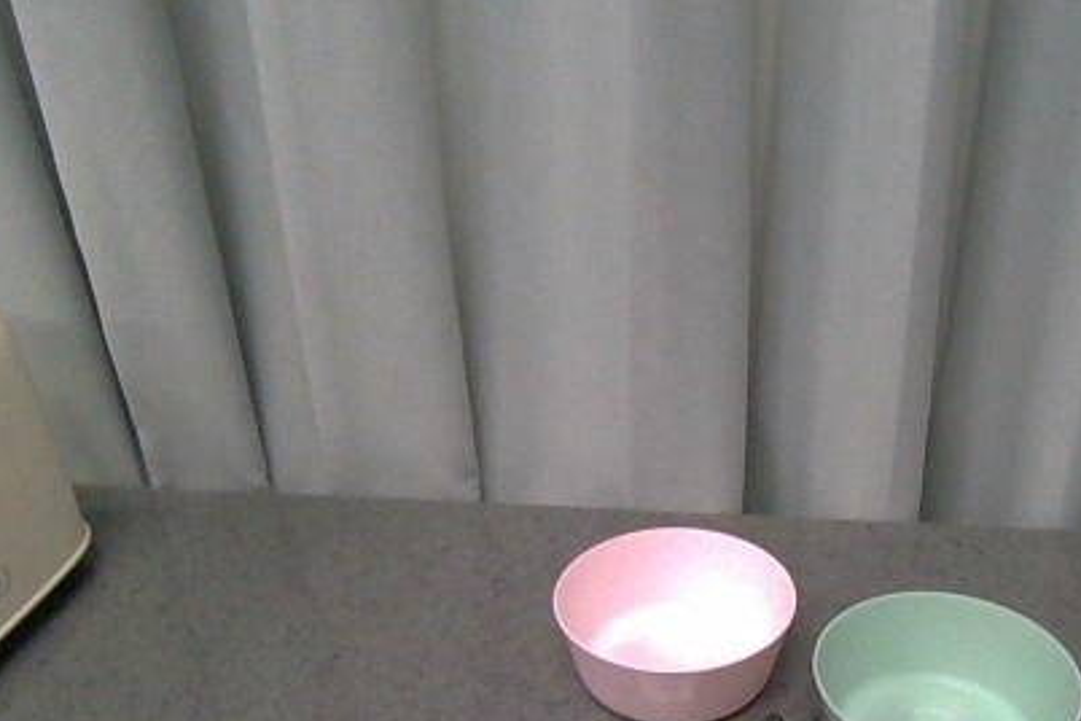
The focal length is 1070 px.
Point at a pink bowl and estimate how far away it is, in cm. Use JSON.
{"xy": [673, 617], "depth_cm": 57.7}
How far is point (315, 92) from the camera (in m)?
0.552
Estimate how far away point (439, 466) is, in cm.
68.2
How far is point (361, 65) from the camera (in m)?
0.548
